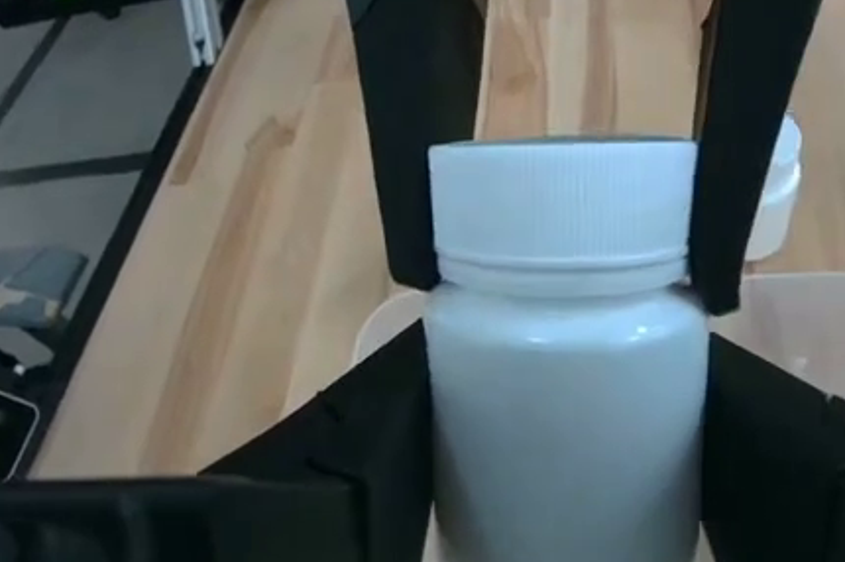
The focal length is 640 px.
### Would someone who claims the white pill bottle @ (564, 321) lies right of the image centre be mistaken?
no

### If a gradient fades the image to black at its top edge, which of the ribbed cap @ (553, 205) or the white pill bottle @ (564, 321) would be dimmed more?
the ribbed cap

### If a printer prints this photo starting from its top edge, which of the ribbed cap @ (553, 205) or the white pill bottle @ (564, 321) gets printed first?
the ribbed cap

